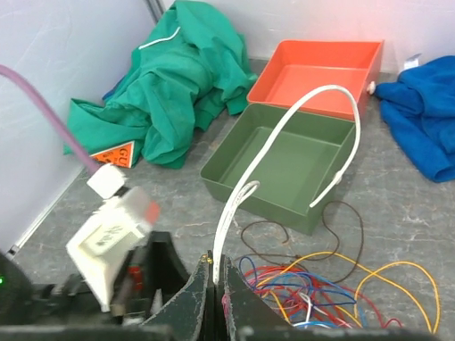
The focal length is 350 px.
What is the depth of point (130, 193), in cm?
22.9
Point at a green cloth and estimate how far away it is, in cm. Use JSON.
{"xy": [181, 80], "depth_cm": 61.4}
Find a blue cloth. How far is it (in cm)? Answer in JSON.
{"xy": [425, 107], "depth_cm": 54.0}
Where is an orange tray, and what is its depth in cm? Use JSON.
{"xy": [301, 66], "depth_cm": 72.5}
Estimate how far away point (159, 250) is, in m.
0.292
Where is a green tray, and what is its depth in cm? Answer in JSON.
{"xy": [311, 147], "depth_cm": 60.8}
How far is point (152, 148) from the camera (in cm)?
65.2
